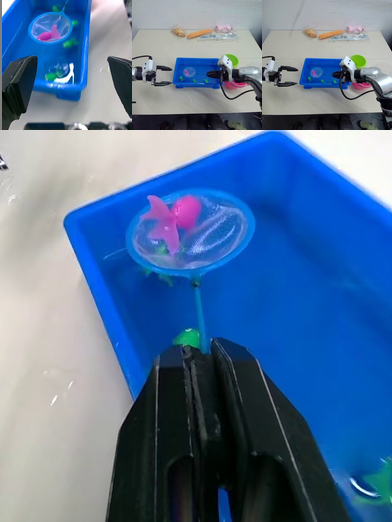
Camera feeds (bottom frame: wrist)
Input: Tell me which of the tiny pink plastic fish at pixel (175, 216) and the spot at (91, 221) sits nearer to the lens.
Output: The nearer one is the tiny pink plastic fish at pixel (175, 216).
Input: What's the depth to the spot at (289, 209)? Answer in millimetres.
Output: The camera is 271mm from the spot at (289, 209).
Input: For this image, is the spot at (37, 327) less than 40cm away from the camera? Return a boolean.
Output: True
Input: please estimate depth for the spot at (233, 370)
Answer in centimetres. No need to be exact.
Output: It's about 7cm away.
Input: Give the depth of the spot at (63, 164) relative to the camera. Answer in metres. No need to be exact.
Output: It's roughly 0.40m from the lens.
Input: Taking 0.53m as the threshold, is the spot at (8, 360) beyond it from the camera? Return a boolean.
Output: False
